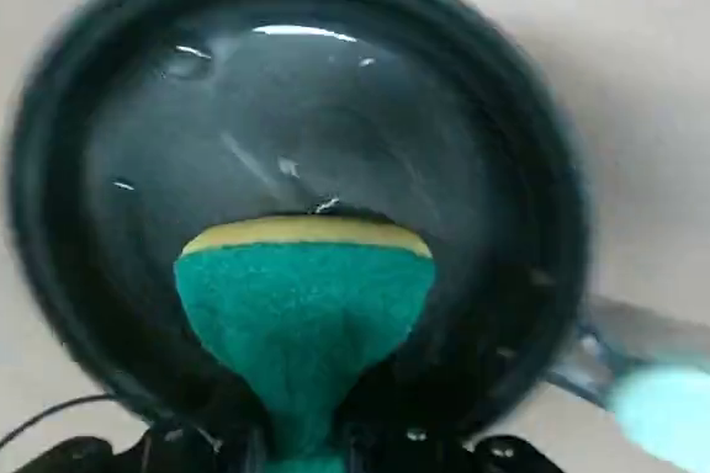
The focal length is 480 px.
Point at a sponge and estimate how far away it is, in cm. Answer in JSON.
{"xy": [298, 301], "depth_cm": 12.1}
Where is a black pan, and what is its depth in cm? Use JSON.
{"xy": [253, 79], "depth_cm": 13.9}
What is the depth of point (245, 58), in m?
0.14
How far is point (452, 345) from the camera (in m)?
0.16
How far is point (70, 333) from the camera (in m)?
0.16
